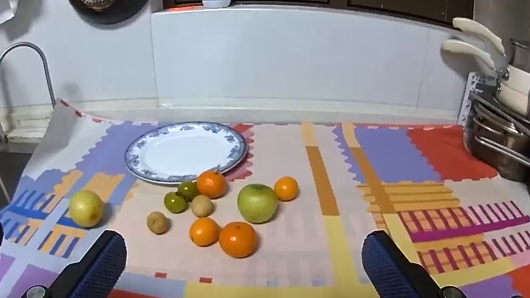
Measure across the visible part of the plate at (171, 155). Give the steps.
Physical span ~ 21.7 cm
Edges: (126, 166), (243, 137)
Apparent span = sqrt((243 - 126)**2 + (166 - 137)**2) = 121 px
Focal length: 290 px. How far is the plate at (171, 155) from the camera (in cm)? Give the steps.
Distance = focal length * physical span / apparent span = 290 * 21.7 / 121 = 52.0 cm
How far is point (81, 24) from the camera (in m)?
0.53
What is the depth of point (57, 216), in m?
0.35
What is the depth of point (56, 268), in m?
0.27
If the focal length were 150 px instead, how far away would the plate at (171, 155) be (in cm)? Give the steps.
Distance = focal length * physical span / apparent span = 150 * 21.7 / 121 = 26.9 cm
